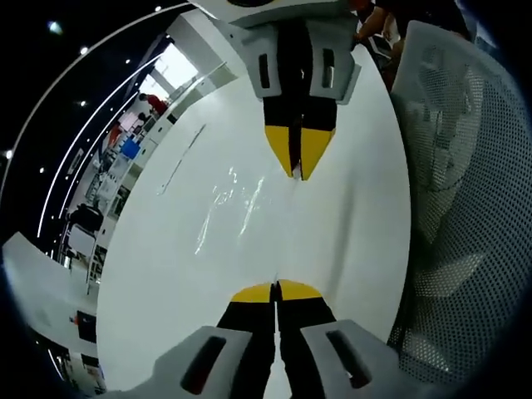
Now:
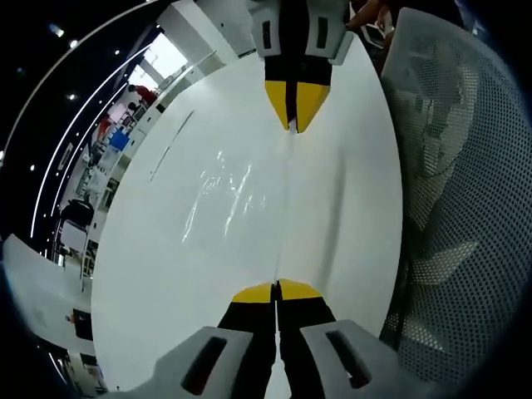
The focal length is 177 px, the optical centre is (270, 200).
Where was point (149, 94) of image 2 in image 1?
[159, 103]
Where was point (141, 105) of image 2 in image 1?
[151, 116]
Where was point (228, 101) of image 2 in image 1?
[239, 116]
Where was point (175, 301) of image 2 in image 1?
[184, 310]
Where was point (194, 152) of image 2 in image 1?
[206, 165]
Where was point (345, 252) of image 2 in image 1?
[353, 266]
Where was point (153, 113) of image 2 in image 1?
[164, 123]
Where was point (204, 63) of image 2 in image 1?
[214, 74]
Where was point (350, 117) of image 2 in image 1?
[359, 132]
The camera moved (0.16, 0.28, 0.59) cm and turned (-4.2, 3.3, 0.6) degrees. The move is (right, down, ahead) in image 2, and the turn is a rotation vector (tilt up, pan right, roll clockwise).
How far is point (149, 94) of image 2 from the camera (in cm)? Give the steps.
Match in image 1: (159, 103)
Lens distortion: too large to triangulate
Depth by eye ≈ 304.7 cm
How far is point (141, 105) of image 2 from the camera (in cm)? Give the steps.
Match in image 1: (151, 116)
Lens distortion: too large to triangulate
Depth by eye ≈ 298.2 cm
